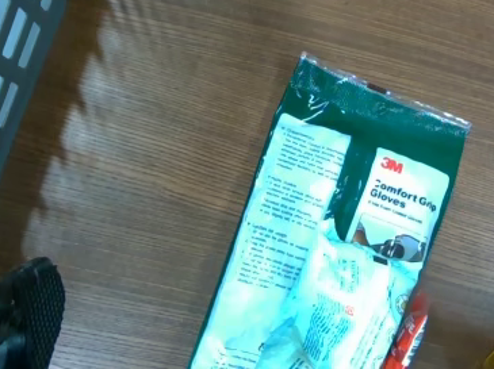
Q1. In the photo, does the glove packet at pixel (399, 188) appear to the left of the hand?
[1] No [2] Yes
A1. [1]

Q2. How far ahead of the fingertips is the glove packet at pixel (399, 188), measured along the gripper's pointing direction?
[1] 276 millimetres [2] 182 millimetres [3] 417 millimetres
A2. [2]

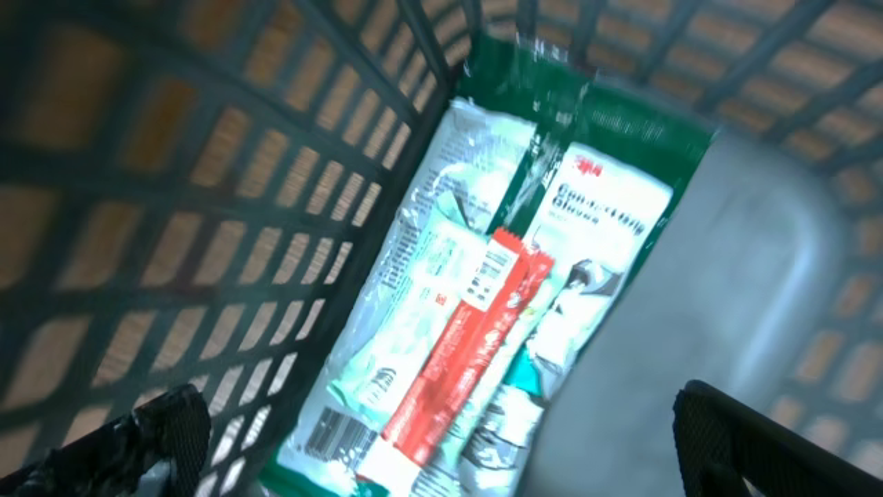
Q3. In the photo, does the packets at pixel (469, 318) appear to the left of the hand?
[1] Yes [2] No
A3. [2]

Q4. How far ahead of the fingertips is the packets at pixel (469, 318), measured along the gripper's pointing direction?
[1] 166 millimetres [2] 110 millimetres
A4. [2]

